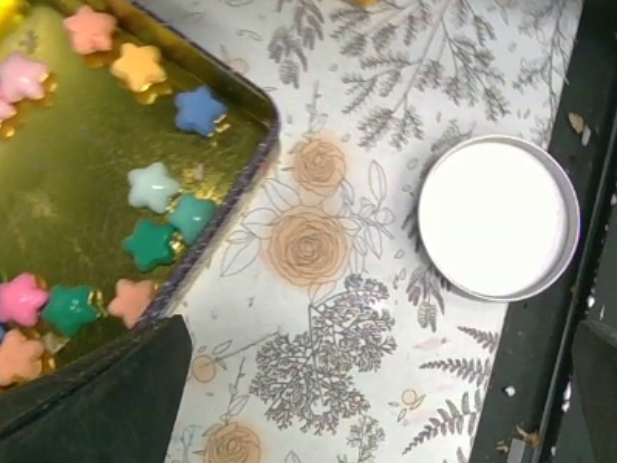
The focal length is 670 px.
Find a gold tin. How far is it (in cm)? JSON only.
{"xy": [11, 200], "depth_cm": 31.1}
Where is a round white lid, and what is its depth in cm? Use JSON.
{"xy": [498, 229], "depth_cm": 34.8}
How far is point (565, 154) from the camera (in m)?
0.38
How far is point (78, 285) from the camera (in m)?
0.31
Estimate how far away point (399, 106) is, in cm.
34.9
